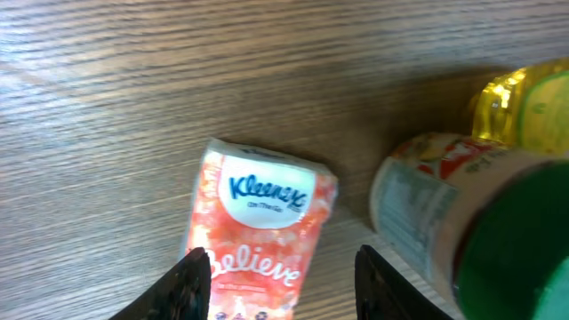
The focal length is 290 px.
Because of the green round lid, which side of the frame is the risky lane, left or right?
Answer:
Right
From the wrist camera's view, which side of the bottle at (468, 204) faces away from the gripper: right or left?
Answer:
Right
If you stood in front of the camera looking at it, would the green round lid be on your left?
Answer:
Yes
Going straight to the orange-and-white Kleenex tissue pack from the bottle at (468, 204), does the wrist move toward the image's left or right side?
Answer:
Left
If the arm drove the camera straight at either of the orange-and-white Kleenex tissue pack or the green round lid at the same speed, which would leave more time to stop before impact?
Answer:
The orange-and-white Kleenex tissue pack
